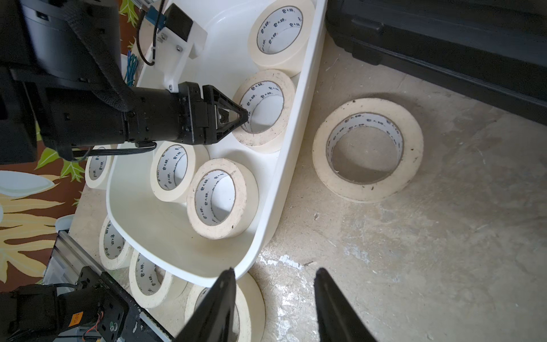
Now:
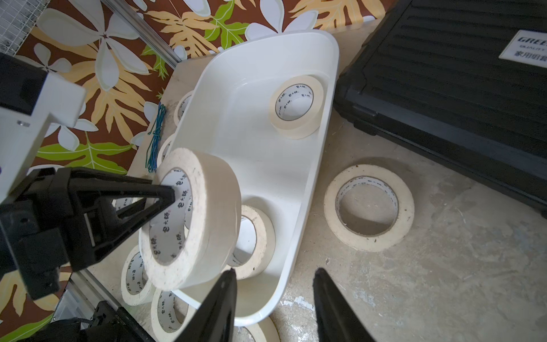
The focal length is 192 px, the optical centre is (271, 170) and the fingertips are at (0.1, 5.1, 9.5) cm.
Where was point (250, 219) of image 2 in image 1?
[229, 173]
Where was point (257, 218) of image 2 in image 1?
[236, 172]
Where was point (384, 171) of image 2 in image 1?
[388, 105]
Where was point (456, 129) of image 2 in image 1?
[492, 30]
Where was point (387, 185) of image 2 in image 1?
[391, 121]
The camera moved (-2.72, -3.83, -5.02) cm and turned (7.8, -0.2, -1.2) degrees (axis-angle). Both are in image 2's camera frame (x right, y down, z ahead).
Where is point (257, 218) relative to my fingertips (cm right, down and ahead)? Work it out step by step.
Same point in image 1: (236, 172)
Lens distortion: small
With the camera's turn undone = (236, 172) rotated by (-7.8, 0.2, 1.2) degrees = (236, 198)
Shift in x = 236 - 257 = -21 px
Pixels from centre = 236 - 271 = -35 px
Depth = (focal length × move right - pixels from centre × move ahead) / shift = (192 × (-2.72) - (-35) × (-5.02)) / (-21) = (-522.24 - 175.7) / (-21) = -697.94 / (-21) = 33.2 cm
Right of the camera ≈ -2.5 cm
Down from the camera ≈ 7.7 cm
Offset = (right, down, depth) - fingertips = (-2.5, 7.7, 33.2) - (0.1, 5.1, 9.5) = (-2.6, 2.6, 23.7) cm
Between the fingers? no
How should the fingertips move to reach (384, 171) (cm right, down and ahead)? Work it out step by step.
Same point in image 1: (388, 105)
Lens distortion: small, but non-square pixels can throw off triangulation
Estimated depth ≈ 27.5 cm
Right of the camera = (x - centre x) × depth / focal length = (384 - 271) × 27.5 / 192 = 16.2 cm
Down from the camera = (y - centre y) × depth / focal length = (171 - 170) × 27.5 / 192 = 0.1 cm
Offset = (right, down, depth) - fingertips = (16.2, 0.1, 27.5) - (0.1, 5.1, 9.5) = (16.1, -5.0, 18.0) cm
Between the fingers? no
